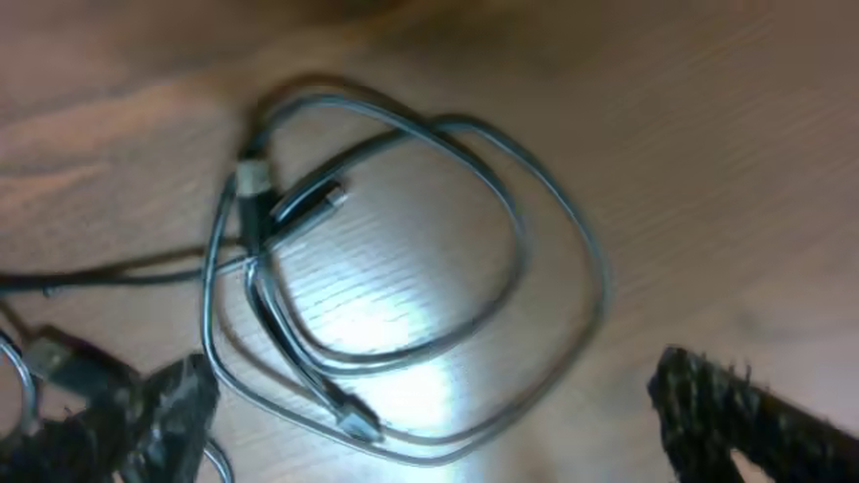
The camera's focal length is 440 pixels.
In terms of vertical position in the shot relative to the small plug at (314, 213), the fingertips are further down.
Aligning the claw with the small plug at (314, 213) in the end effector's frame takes 46 mm left and 7 mm up.
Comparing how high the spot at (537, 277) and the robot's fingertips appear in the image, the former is higher.
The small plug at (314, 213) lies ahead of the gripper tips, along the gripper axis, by 94 mm.
